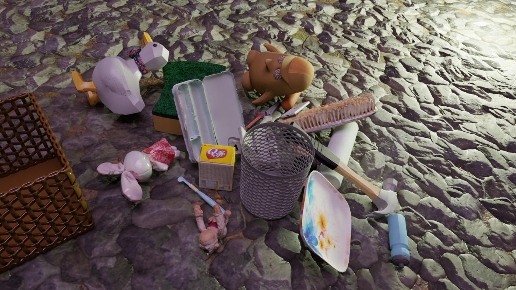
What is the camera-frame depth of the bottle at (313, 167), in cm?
96.5
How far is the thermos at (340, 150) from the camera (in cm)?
99.9
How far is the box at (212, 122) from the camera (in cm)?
96.3
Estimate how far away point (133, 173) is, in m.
0.861
